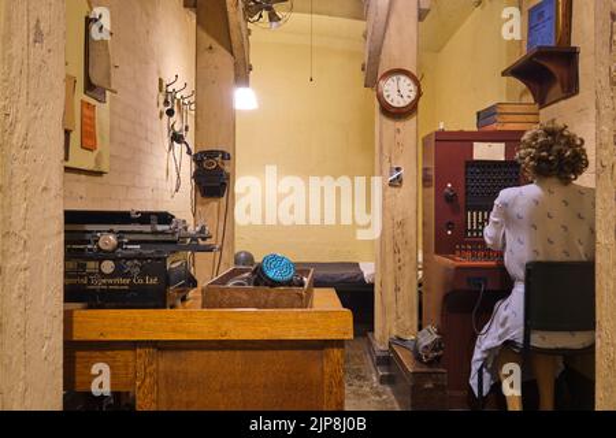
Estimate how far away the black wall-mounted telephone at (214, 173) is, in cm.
299.0
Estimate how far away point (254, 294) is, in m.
1.566
